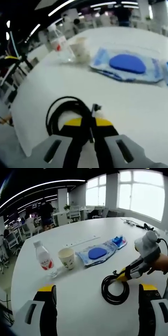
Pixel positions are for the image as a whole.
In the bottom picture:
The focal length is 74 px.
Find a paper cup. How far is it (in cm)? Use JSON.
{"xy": [66, 258], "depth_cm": 27.1}
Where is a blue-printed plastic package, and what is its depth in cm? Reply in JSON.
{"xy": [99, 252], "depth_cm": 39.8}
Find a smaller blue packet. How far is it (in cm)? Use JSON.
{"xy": [119, 240], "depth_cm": 49.2}
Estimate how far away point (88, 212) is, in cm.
294.7
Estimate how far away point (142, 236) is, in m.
0.66
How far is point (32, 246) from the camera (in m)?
0.49
